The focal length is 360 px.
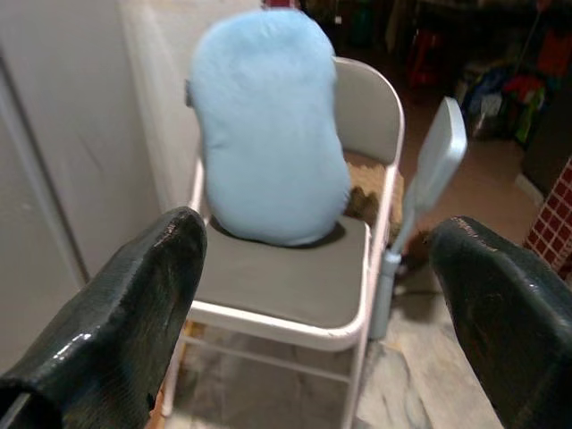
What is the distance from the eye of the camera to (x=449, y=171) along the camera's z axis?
75.0cm

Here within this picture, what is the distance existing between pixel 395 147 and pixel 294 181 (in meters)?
0.224

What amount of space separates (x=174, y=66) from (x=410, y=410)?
103.1 centimetres

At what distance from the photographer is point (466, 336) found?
0.278 ft

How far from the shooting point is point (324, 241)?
2.605 feet

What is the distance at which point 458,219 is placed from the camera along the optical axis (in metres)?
0.096

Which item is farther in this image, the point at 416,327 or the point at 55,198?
the point at 416,327

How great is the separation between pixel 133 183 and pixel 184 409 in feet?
1.851

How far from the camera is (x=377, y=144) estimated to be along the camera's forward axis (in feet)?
2.475

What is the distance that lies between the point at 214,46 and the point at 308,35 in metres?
0.189

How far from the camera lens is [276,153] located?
0.719 metres

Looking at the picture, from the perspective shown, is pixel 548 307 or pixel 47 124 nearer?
pixel 548 307

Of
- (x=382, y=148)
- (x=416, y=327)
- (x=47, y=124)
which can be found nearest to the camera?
(x=47, y=124)

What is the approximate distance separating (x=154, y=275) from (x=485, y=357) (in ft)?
0.231

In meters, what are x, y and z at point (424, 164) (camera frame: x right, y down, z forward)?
(0.342, -0.110, 0.884)

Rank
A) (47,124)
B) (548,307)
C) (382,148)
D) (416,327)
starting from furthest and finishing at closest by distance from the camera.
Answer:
(416,327) → (382,148) → (47,124) → (548,307)

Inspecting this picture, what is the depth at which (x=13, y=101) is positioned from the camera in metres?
0.491

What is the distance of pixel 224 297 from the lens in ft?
2.106

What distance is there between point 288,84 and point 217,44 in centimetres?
16.6

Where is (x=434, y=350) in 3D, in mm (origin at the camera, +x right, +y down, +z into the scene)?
(444, 416, 1061)

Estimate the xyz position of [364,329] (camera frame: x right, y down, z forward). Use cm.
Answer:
(14.4, 21.6, 65.3)

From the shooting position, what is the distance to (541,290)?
64 millimetres
